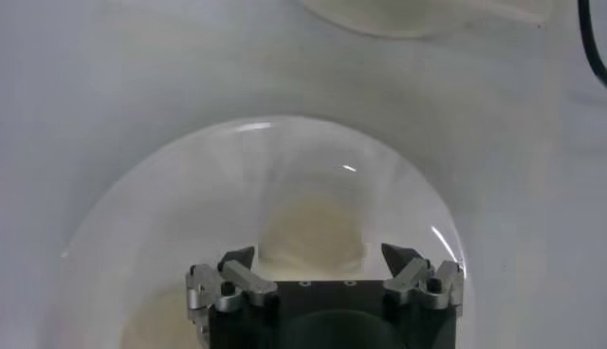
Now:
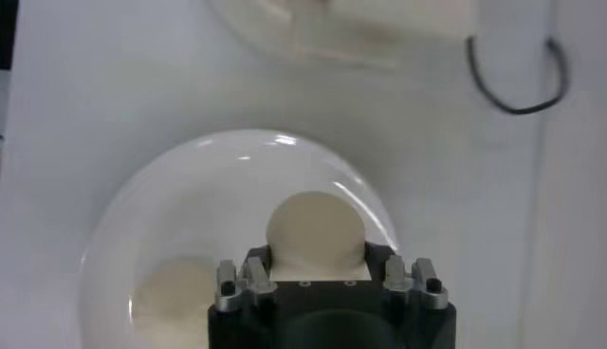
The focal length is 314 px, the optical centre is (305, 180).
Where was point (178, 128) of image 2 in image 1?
[190, 111]
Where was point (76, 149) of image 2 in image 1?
[50, 133]
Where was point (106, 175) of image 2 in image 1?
[91, 171]
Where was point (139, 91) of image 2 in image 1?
[139, 58]
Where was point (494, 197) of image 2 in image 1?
[585, 217]
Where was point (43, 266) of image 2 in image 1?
[0, 290]
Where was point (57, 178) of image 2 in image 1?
[23, 172]
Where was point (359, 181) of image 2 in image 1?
[427, 192]
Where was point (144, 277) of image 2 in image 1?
[137, 309]
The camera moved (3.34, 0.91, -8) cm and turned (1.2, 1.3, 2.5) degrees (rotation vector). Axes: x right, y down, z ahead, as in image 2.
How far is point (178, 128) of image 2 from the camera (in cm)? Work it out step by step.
Same point in image 1: (190, 111)
Lens distortion: small
Without the rotation = (190, 111) rotated by (-1.2, -1.3, -2.5) degrees = (180, 123)
Parallax in y = 123 - 128 = -5 px, too small to triangulate
Depth ≈ 30.9 cm
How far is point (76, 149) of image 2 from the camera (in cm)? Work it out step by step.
Same point in image 1: (50, 133)
Lens distortion: small
Without the rotation = (50, 133) rotated by (-1.2, -1.3, -2.5) degrees = (37, 150)
Parallax in x = 37 - 76 = -39 px
Pixels from centre = 37 - 305 = -268 px
Depth = (focal length · move right - pixels from centre · move ahead) / parallax = (314 · 3.34 - (-268) · (-8)) / (-39) = (1048.76 - 2144) / (-39) = -1095.24 / (-39) = 28.1 cm
